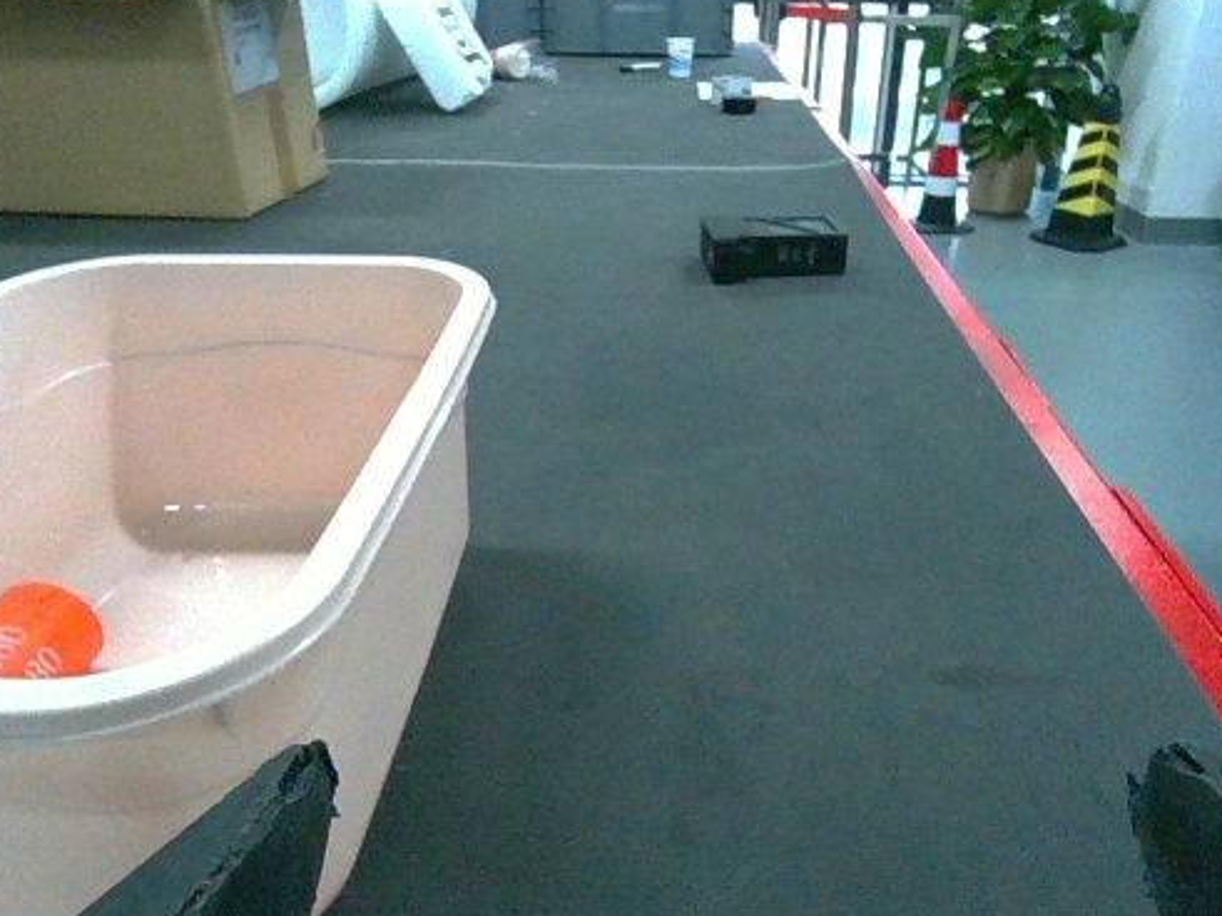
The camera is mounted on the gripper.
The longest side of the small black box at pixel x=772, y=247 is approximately 0.148 meters.
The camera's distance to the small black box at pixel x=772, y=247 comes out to 0.974 meters.
